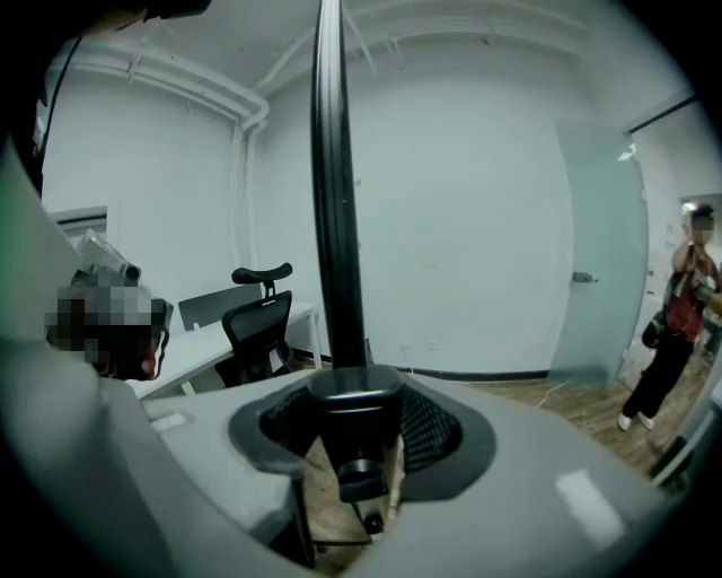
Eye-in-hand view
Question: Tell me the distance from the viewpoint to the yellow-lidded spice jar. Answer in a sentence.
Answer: I can't find the yellow-lidded spice jar in this picture.

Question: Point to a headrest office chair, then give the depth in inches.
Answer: (257,320), 35.4 inches

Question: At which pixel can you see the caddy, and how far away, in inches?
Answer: No caddy in view, so I can't say.

